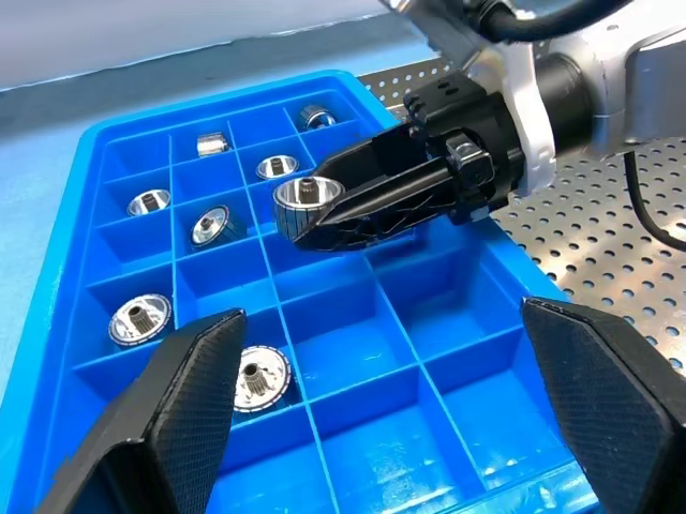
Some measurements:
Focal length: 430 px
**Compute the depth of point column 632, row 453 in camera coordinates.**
6.6 centimeters

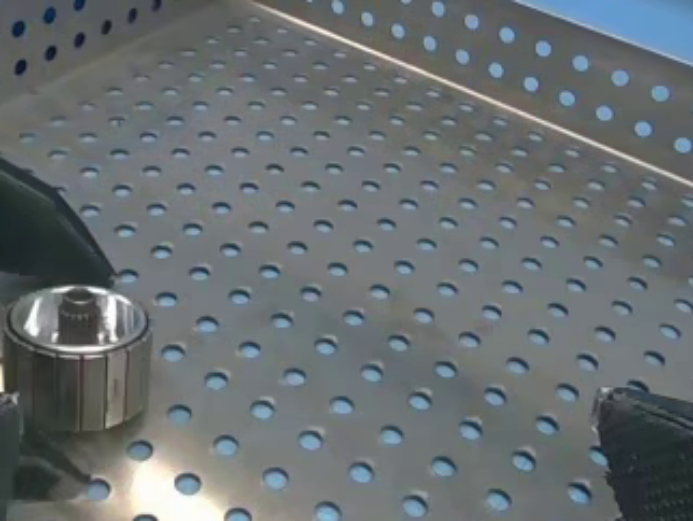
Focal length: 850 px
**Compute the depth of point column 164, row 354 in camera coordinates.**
26.0 centimeters

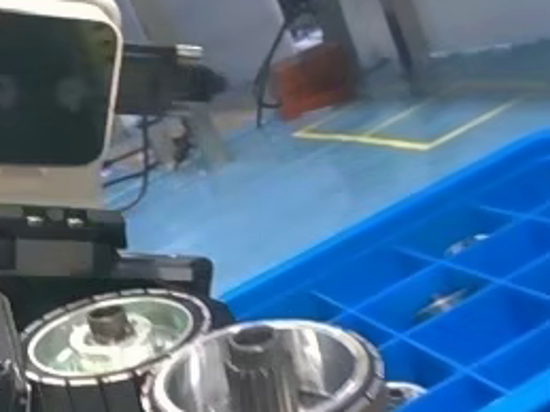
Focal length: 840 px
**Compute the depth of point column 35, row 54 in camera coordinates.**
21.3 centimeters

